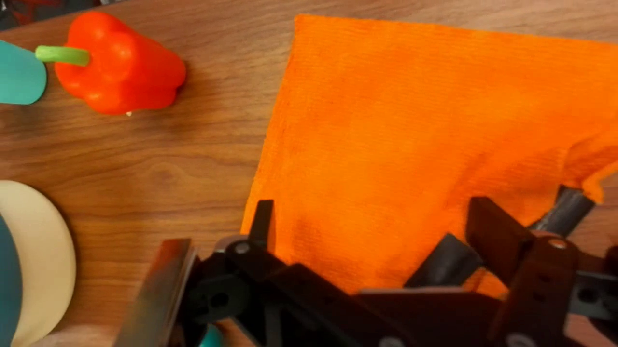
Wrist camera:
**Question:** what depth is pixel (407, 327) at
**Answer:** 8.0 cm.

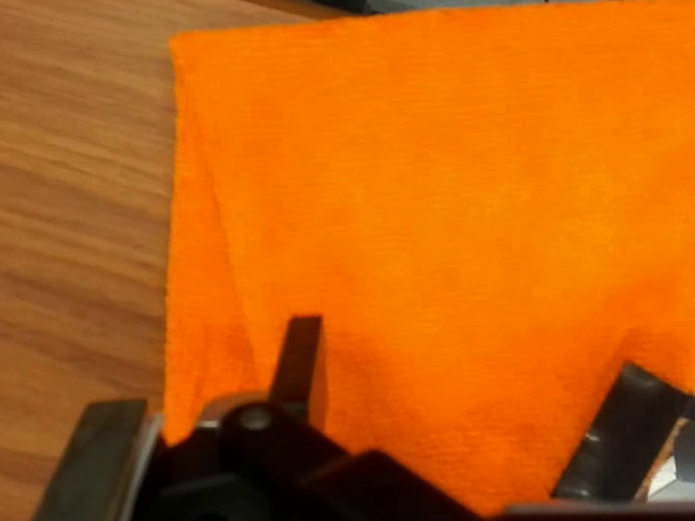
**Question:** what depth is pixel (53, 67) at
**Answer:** 21.8 cm.

